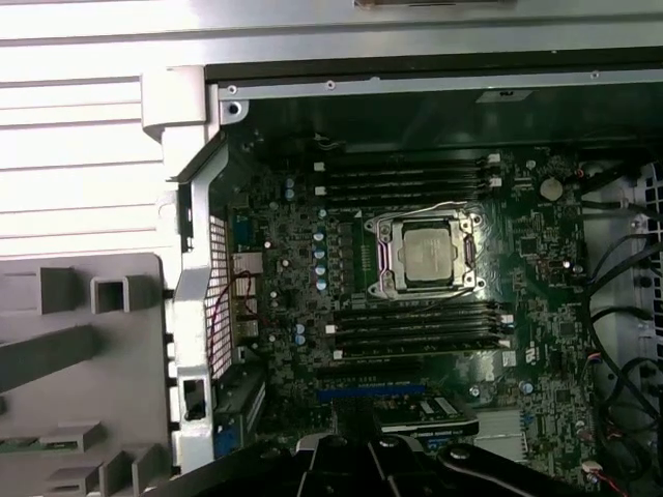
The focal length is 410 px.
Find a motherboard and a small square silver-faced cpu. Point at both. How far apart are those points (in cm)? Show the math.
Motherboard: pixel (410, 282), depth ~ 35.0 cm
Small square silver-faced cpu: pixel (427, 251), depth ~ 34.8 cm
Gap in the image plane ~ 3.0 cm
Depth gap = 35.0 - 34.8 = 0.2 cm
Straight-line distance = sqrt(gap in the image plane**2 + depth gap**2) = sqrt(3.0**2 + 0.2**2) = 3.0 cm
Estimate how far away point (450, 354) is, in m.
0.354
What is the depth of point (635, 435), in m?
0.352
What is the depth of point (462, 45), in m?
0.386
